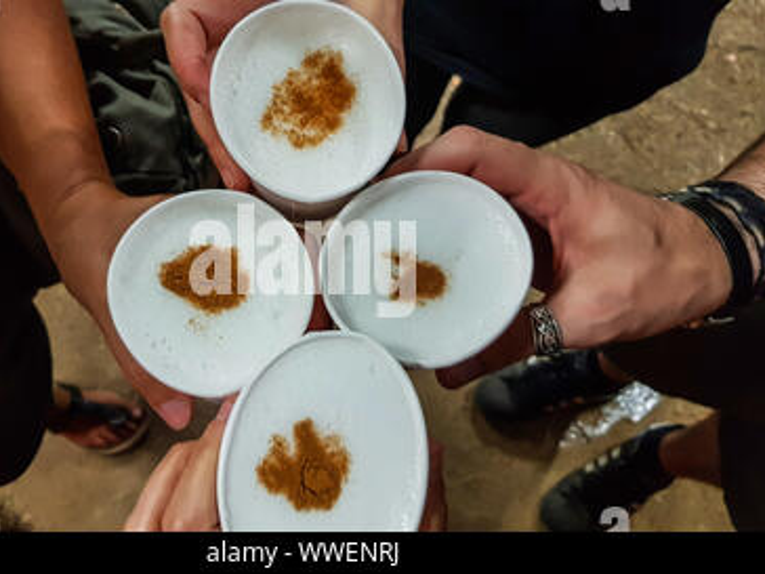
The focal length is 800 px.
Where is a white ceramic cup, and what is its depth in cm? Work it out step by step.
Position in the image: (440, 240)
Edges: (320, 270), (530, 263)
Apparent span = √((530 - 320)² + (270 - 263)²) = 210 px
Actual span ≈ 8.0 cm
Distance from the camera = focal length × actual span / apparent span = 800 × 8.0 / 210 = 30.5 cm
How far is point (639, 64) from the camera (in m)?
0.379
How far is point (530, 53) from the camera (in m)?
0.385
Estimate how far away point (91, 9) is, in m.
0.386
